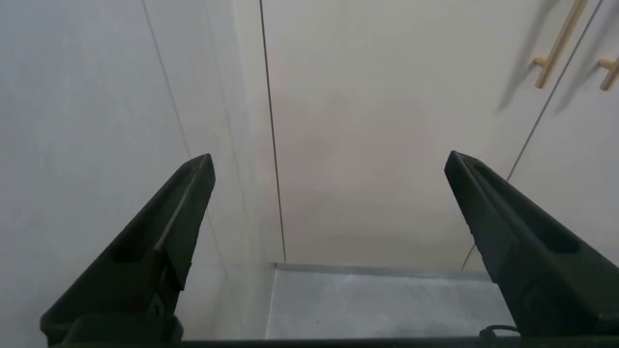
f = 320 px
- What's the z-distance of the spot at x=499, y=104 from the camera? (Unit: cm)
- about 40.4 cm
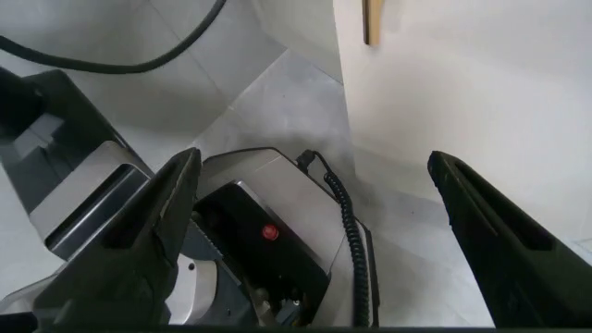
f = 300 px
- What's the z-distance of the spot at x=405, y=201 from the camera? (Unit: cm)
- about 76.9 cm
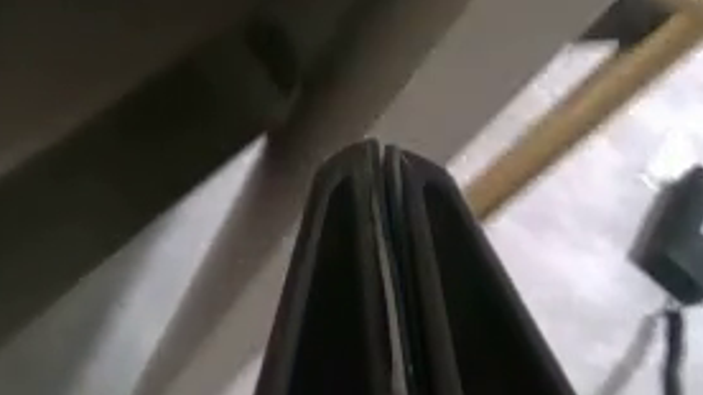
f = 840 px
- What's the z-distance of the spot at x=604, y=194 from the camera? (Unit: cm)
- about 117.1 cm
